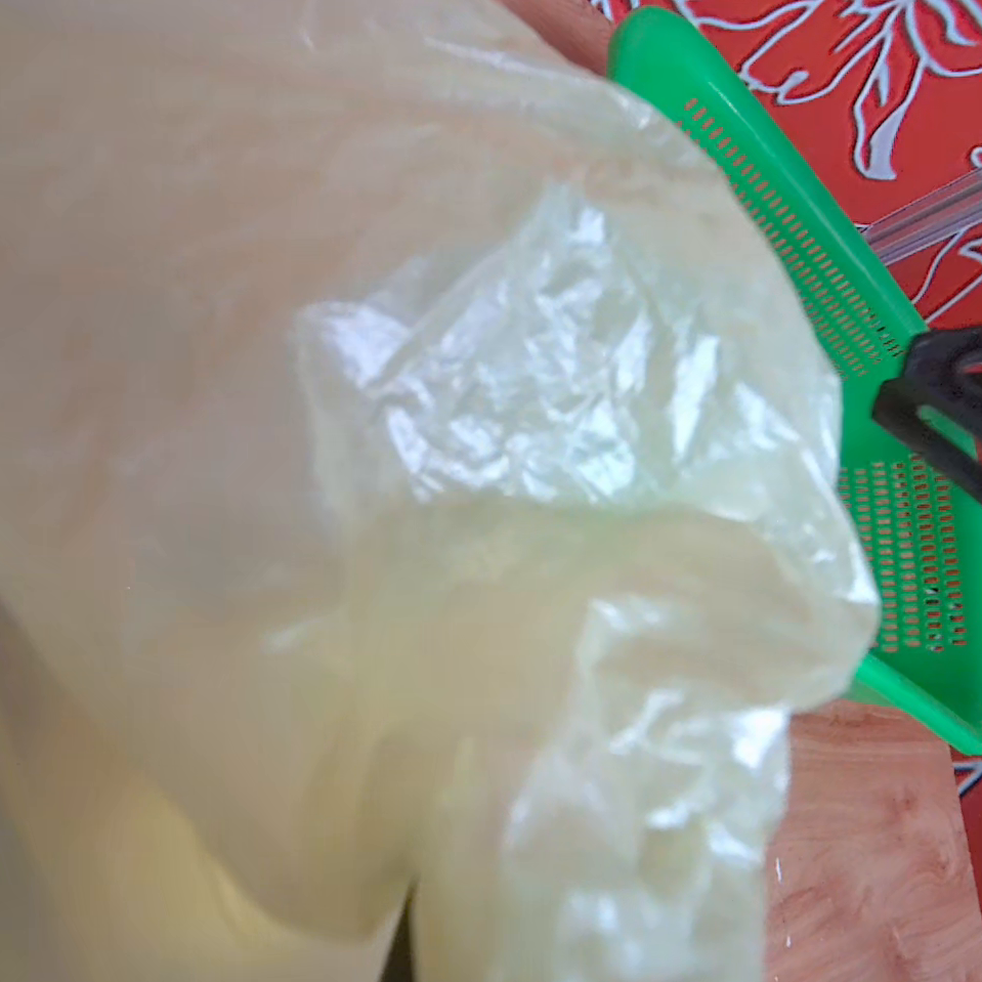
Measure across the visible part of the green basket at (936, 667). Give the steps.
True span: about 36.8 cm
Opposite edges: (703, 34), (981, 753)
Span in pixels = sqrt((981 - 703)^2 + (753 - 34)^2) = 771 px
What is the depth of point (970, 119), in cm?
59.8
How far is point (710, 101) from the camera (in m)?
0.350
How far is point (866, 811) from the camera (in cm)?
46.5
